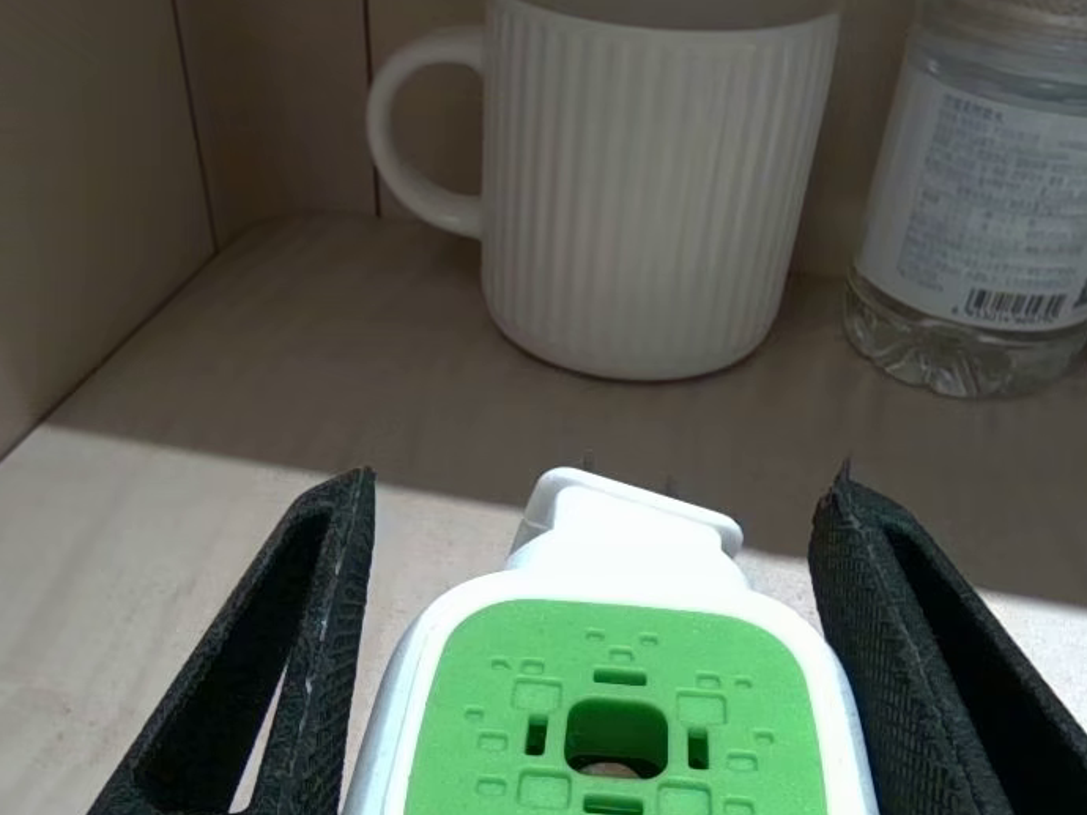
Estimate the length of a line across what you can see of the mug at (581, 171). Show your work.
Real size: about 11.9 cm
Edges: (380, 171), (808, 171)
Apparent size = 808 - 380 = 428 px
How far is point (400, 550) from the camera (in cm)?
23.5
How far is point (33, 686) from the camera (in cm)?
20.1
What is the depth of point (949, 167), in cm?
25.2
